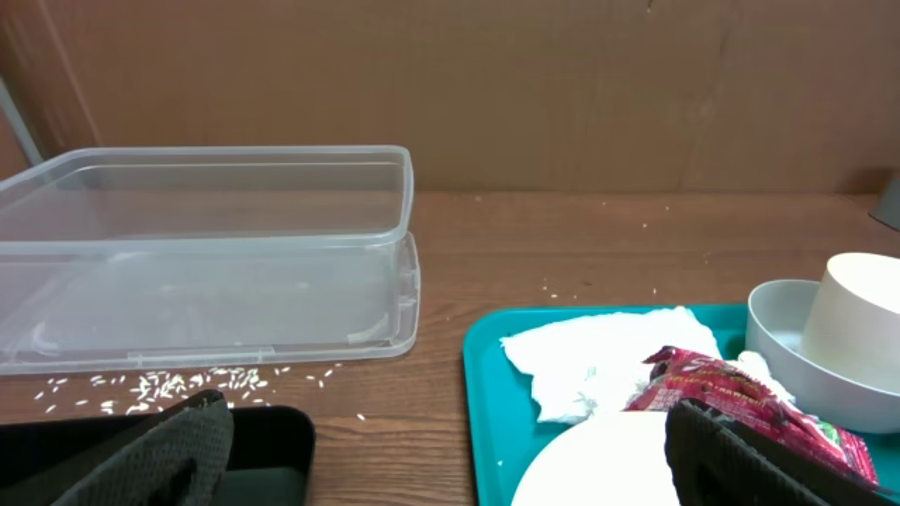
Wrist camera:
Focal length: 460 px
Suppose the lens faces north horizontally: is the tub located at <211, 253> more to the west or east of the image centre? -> west
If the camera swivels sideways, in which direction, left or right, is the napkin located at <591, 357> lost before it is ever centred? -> left
